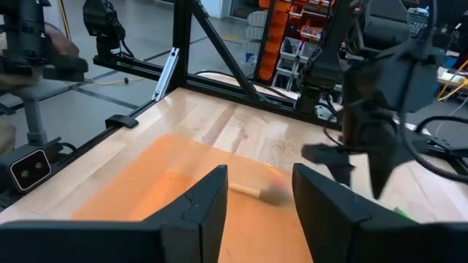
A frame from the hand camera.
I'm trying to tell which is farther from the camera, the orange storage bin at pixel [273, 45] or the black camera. The orange storage bin.
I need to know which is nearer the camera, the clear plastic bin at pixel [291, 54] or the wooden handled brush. The wooden handled brush.
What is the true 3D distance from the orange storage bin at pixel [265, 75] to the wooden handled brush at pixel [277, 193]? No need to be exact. 224 centimetres.
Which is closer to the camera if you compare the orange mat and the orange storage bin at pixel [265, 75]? The orange mat.
